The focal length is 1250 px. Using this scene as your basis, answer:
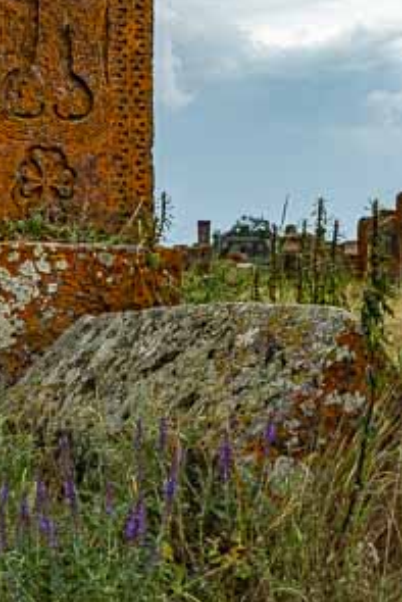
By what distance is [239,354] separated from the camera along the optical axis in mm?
3437

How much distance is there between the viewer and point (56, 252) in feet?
15.6

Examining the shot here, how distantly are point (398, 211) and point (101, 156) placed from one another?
16890 millimetres

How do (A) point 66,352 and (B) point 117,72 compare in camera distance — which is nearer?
(A) point 66,352

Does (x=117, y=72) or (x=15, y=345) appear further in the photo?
(x=117, y=72)

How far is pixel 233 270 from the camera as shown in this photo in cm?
626

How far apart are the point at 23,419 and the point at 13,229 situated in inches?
59.5

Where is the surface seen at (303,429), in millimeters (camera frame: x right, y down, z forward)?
(254, 319, 3186)

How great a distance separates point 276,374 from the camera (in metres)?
3.31

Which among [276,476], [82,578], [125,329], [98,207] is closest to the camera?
[82,578]

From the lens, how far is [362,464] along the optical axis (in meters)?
3.16

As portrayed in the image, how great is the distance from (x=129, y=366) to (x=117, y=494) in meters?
0.74

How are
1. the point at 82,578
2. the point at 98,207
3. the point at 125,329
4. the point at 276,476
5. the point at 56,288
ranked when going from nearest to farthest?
1. the point at 82,578
2. the point at 276,476
3. the point at 125,329
4. the point at 56,288
5. the point at 98,207

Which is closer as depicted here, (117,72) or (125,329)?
(125,329)

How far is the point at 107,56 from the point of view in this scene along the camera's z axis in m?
5.64

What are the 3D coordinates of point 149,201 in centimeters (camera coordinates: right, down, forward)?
(-24, -46, 576)

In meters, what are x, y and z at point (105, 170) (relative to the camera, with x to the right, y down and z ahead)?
(-0.44, -0.59, 5.65)

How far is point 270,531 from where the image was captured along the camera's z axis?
2932 millimetres

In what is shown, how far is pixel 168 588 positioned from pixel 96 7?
3.51 metres

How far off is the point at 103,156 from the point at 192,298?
2.65 feet

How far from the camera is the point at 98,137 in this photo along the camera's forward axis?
5.63 metres

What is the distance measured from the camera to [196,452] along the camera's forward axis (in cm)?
311

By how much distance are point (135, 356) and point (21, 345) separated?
1.02 metres
